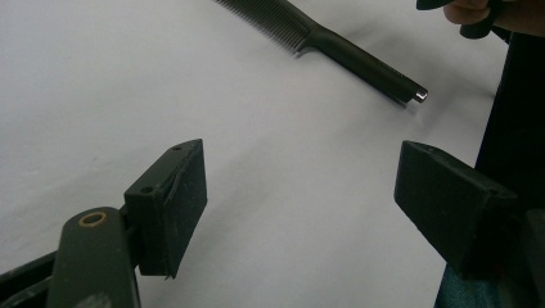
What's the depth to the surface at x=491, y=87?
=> 35.0 centimetres
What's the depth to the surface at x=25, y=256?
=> 10.6 centimetres
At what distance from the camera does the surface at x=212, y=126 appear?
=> 16.9 centimetres
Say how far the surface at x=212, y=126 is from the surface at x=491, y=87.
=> 36.8 centimetres
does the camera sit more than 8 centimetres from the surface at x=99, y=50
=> yes
